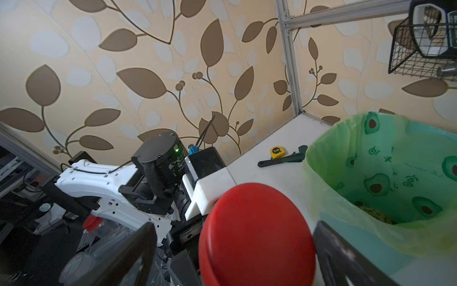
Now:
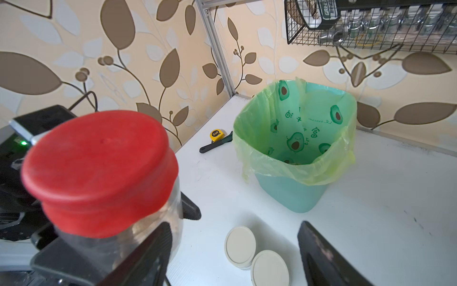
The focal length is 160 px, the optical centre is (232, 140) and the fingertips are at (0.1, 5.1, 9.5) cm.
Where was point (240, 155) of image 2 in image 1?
[309, 188]
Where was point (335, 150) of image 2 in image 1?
[453, 223]
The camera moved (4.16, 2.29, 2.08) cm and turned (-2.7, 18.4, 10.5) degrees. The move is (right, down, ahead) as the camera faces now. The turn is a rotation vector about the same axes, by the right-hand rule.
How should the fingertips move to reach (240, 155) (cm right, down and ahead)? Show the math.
Match in image 1: (309, 188)
Lens distortion: small
Corrected for the turn = (309, 188) rotated by (2.7, -18.4, -10.5) degrees = (258, 167)
Shift in x = 258 - 240 = 18 px
Pixels from centre = 258 - 232 = 26 px
Depth = (focal length * move right - pixels from centre * move ahead) / shift = (160 * 4.16 - 26 * 2.08) / 18 = (665.6 - 54.08) / 18 = 611.52 / 18 = 34.0 cm
Right of the camera = (x - centre x) * depth / focal length = (240 - 232) * 34.0 / 160 = 1.7 cm
Down from the camera = (y - centre y) * depth / focal length = (155 - 140) * 34.0 / 160 = 3.2 cm
Offset = (right, down, depth) - fingertips = (1.7, 3.2, 34.0) - (0.1, 5.1, 9.5) = (1.6, -1.9, 24.5) cm
Between the fingers? no
